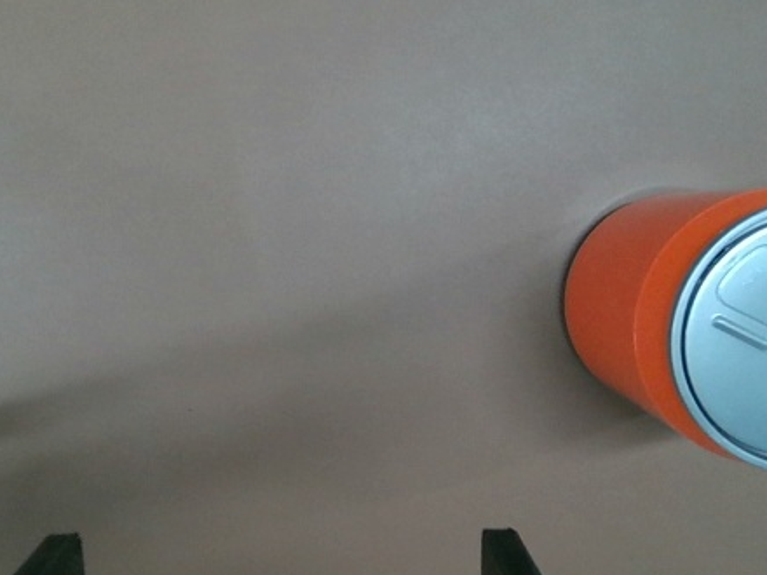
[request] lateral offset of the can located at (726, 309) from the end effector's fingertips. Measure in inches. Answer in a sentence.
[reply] I need to move sideways to line up with the can located at (726, 309), and the move is 9.8in right.
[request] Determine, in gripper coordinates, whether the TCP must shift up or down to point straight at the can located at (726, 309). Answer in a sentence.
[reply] In the end effector's frame, the vertical direction toward the can located at (726, 309) is up.
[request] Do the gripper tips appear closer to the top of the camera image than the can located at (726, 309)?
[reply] No.
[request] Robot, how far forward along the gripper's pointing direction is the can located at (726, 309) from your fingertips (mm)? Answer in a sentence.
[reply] The remaining forward travel before the fingers are even with the can located at (726, 309) is 234mm.
